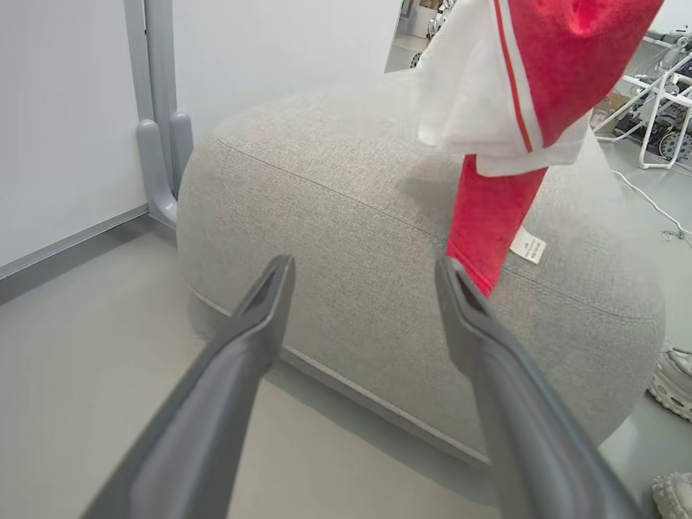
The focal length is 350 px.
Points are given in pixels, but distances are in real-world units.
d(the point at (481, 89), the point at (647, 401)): 75.7 cm
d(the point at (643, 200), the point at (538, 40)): 203.9 cm
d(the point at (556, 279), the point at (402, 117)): 27.6 cm
